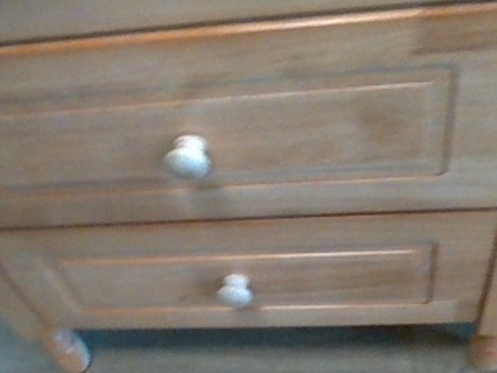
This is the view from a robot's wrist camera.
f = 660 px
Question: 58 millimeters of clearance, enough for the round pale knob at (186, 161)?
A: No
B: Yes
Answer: B: Yes

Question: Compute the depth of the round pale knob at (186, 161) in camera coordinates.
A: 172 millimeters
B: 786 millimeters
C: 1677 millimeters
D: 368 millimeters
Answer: D: 368 millimeters

